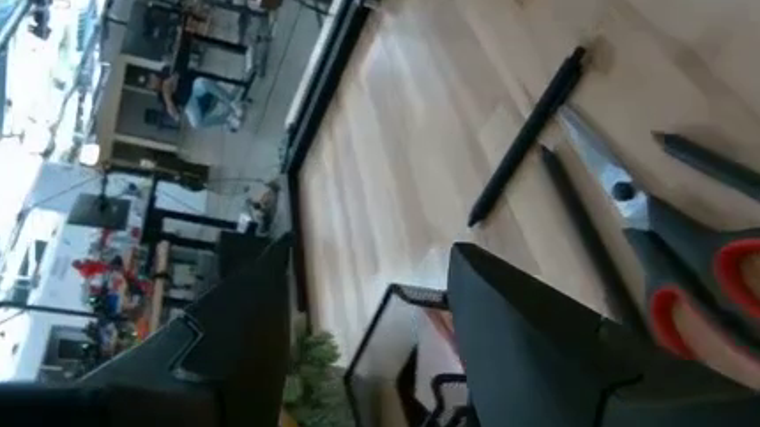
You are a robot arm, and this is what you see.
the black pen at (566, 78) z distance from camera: 34.8 centimetres
